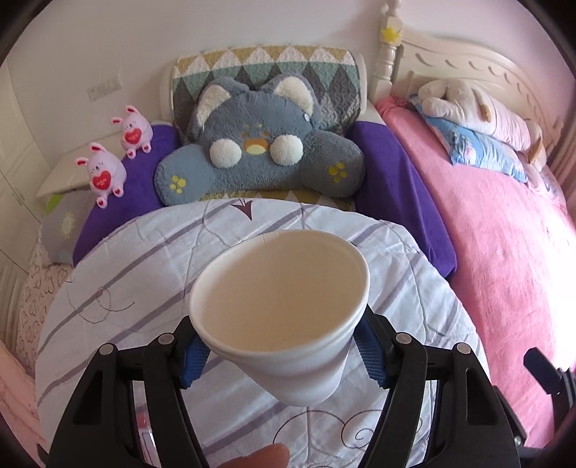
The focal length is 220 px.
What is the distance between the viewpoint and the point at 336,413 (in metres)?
0.128

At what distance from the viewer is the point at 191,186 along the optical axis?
2.024 feet

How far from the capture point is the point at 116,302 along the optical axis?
0.173 m

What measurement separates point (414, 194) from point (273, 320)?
0.480m

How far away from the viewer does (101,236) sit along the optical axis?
404 millimetres

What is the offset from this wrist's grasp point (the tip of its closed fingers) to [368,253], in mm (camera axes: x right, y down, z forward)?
(83, -19, 73)

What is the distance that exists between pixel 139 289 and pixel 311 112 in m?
0.644

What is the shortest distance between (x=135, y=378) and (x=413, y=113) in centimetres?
105.2

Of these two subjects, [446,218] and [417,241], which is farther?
[446,218]

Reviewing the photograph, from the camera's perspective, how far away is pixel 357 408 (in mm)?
128

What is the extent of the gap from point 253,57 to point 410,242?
0.757m

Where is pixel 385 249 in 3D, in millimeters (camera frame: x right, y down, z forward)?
(103, 12, 206)

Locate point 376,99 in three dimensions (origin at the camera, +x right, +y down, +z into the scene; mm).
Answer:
(393, -581, 748)

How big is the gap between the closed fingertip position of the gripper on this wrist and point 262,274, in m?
0.037

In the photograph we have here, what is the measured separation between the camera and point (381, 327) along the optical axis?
0.272 ft

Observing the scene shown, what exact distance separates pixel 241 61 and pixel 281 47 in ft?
0.530

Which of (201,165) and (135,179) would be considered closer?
(135,179)

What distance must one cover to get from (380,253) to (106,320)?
0.288 m

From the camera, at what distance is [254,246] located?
102 mm

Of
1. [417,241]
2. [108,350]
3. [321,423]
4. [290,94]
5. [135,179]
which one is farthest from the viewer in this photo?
[290,94]

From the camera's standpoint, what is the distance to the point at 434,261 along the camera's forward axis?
36.5cm

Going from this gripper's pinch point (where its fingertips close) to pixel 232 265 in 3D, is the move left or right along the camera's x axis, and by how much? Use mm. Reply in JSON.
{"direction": "left", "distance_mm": 23}

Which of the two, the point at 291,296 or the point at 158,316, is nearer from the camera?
the point at 291,296

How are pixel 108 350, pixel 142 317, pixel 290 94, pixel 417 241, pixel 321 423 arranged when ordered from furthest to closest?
pixel 290 94, pixel 417 241, pixel 142 317, pixel 321 423, pixel 108 350

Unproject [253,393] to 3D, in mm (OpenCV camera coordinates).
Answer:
(-22, 120, 138)

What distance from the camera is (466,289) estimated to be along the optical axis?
0.357 metres

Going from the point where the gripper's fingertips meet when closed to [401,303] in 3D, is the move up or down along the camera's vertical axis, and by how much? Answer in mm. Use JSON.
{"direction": "down", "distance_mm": 25}
